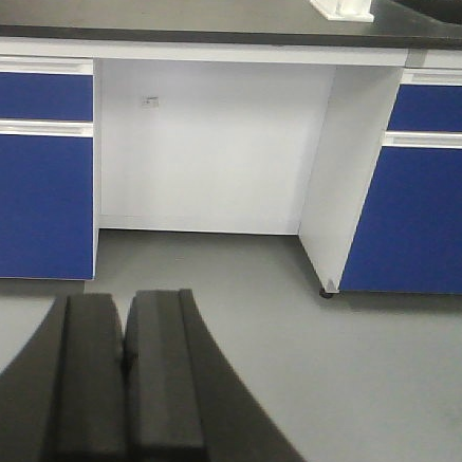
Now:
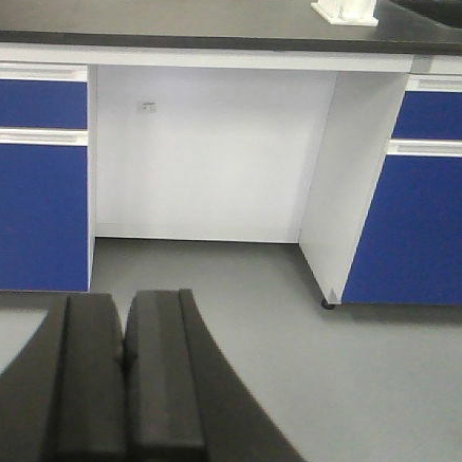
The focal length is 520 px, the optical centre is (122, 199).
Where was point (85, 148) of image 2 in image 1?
[90, 139]
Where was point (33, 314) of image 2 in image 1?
[41, 302]
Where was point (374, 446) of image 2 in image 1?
[369, 427]
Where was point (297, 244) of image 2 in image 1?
[297, 236]
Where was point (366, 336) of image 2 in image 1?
[363, 324]
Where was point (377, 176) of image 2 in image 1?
[374, 167]
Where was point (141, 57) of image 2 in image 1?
[144, 51]
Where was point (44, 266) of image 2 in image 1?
[50, 255]
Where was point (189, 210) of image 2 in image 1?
[191, 203]
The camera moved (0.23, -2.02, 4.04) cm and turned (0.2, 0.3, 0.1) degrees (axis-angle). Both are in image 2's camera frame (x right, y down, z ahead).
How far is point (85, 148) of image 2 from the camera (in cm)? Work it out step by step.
In image 1: (90, 139)
Lens distortion: small
Without the rotation = (90, 139) rotated by (-0.2, -0.3, -0.1) degrees = (87, 141)
Shift in y = 141 - 148 = -7 px, too small to triangulate
Depth ≈ 116.5 cm
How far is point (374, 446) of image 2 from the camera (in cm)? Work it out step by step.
In image 1: (369, 427)
Lens distortion: small
Without the rotation = (369, 427) rotated by (-0.2, -0.3, -0.1) degrees = (366, 428)
Shift in y = 428 - 446 = -18 px
Pixels from centre = 428 - 199 = 229 px
Depth = (focal length · move down - pixels from centre · move ahead) / shift = (520 · (-2.02) - 229 · 4.04) / (-18) = (-1050.4 - 925.16) / (-18) = -1975.56 / (-18) = 109.8 cm
